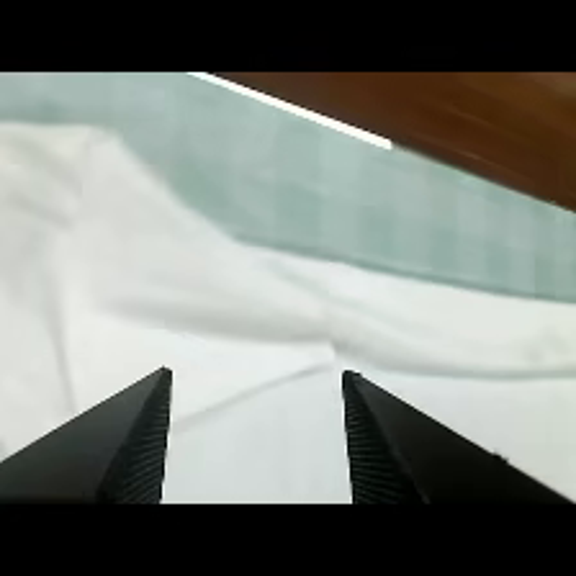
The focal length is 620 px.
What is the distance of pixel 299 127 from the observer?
426 mm

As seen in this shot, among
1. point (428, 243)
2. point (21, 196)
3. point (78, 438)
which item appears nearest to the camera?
point (78, 438)

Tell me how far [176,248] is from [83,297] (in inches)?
2.47

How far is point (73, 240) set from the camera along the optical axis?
1.072 feet

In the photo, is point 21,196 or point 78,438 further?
point 21,196

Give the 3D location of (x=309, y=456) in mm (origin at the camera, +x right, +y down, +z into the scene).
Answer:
(27, 103, 403)

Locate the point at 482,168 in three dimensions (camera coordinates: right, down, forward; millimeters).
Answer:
(187, -114, 540)

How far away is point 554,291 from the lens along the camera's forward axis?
58.2 centimetres

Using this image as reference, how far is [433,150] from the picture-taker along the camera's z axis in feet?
1.66

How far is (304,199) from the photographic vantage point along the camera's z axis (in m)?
0.42

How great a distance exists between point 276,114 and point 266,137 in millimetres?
21

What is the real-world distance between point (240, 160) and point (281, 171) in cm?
3.2

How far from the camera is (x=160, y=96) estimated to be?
36.7 cm

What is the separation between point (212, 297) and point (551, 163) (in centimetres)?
38.6

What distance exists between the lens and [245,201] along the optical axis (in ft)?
1.29

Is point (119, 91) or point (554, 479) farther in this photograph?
point (554, 479)

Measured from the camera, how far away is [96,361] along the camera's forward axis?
0.33 m

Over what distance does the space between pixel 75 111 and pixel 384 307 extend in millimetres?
248

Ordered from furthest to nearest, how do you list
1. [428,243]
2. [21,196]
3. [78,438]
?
[428,243] → [21,196] → [78,438]

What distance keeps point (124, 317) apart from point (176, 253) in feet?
0.16

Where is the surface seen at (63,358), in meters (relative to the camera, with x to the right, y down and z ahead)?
(-0.105, 0.031, 0.317)

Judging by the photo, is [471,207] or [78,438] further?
[471,207]

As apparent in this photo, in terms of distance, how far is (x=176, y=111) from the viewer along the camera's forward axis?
0.37 meters
